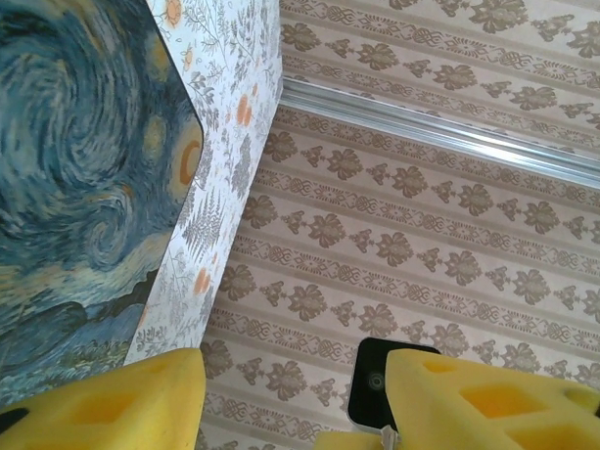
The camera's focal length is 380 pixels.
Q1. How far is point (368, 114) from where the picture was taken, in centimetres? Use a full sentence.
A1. Measured from the camera, point (368, 114) is 77.3 cm away.

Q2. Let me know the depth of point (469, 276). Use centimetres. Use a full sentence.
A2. Point (469, 276) sits 72.1 cm from the camera.

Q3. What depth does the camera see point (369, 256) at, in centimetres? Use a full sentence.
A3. Point (369, 256) appears at a camera distance of 72.6 cm.

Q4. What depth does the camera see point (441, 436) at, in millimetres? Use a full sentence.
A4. Point (441, 436) lies at roughly 73 mm from the camera.

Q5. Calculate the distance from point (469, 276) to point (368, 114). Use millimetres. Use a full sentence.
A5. Measured in 3D, the distance from point (469, 276) to point (368, 114) is 374 mm.

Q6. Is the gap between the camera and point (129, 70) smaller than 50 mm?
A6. no

